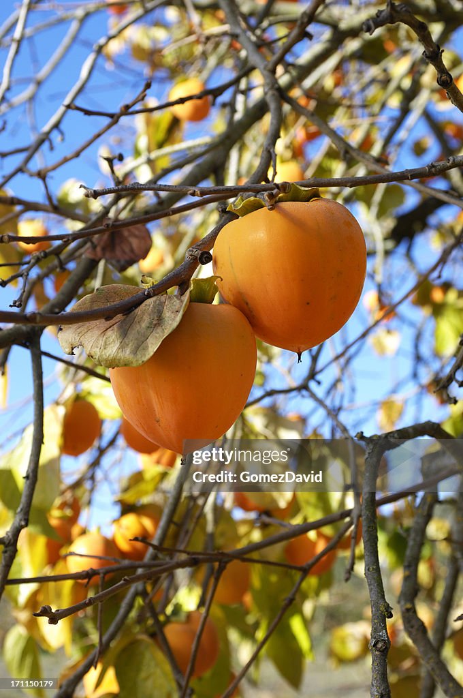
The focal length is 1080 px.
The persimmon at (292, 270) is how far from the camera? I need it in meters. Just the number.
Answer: 0.511
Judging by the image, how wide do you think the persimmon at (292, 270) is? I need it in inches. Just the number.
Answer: 2.9
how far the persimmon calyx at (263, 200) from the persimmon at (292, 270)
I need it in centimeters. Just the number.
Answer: 4.3
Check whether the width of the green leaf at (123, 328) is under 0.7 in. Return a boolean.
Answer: False
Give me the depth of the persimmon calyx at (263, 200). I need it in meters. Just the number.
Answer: 0.532
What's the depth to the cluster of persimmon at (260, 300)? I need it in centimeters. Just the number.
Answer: 52.3
